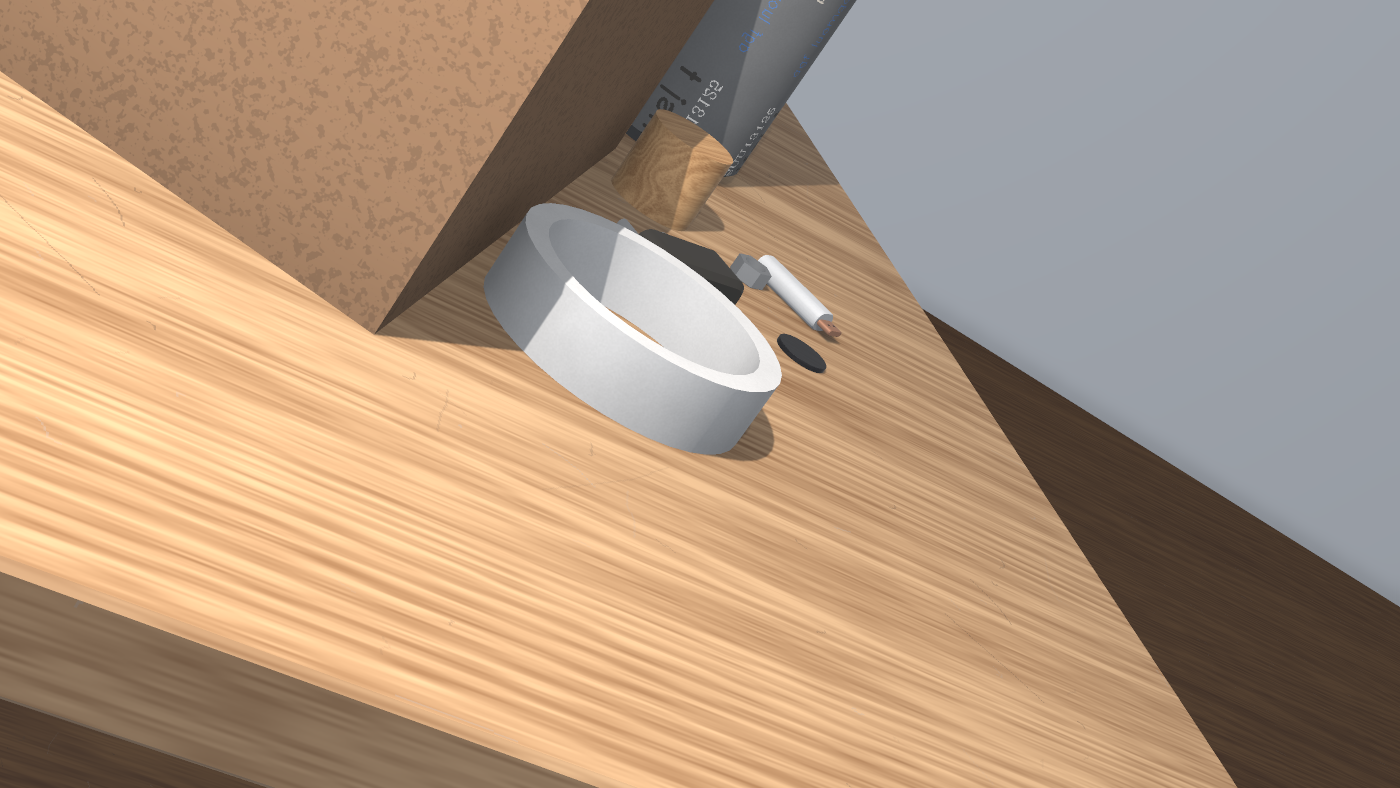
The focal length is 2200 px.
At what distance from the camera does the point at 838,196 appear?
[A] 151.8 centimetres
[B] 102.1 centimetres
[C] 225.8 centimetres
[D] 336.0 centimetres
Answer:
B
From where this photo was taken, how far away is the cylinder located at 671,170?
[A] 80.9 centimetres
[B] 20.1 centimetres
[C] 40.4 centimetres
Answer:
A
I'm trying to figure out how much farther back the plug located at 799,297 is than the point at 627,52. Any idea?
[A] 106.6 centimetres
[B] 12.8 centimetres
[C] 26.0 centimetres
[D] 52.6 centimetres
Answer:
B
